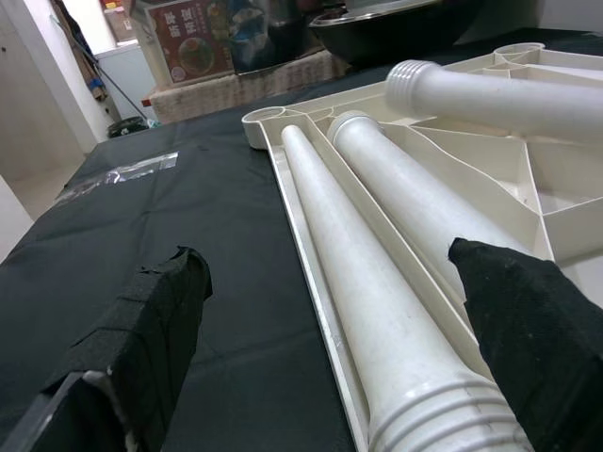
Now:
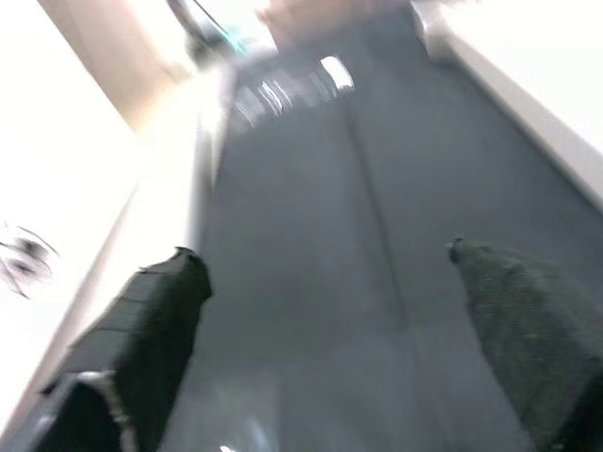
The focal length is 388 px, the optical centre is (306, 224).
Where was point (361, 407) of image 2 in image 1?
out of view
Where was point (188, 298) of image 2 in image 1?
on the gripper
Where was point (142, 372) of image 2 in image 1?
on the gripper
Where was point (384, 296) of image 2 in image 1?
hidden
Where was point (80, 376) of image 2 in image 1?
on the gripper
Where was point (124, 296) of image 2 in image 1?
on the gripper
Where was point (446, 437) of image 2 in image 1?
out of view
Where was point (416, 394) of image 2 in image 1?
out of view
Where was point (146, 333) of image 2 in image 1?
on the gripper
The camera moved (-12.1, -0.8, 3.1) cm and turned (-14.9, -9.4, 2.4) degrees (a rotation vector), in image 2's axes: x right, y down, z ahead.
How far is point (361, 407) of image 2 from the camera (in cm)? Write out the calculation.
Same point in image 1: out of view, so can't triangulate
Depth ≈ 16.9 cm
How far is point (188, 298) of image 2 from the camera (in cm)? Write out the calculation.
Same point in image 1: it moves with the camera, so can't triangulate
Depth ≈ 8.9 cm
